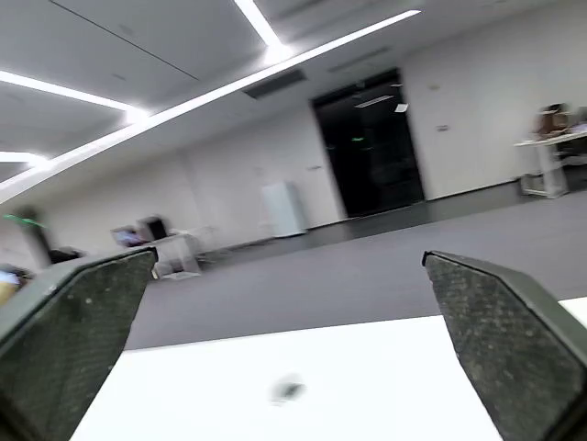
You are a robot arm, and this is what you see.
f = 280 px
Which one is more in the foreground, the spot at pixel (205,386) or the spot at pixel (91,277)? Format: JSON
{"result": "spot at pixel (91,277)"}

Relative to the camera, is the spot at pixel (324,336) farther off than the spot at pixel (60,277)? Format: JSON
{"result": true}

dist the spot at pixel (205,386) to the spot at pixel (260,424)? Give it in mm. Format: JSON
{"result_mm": 133}

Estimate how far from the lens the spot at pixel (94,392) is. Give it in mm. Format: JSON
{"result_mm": 66}

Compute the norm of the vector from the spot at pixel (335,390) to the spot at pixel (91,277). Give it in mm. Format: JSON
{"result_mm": 332}

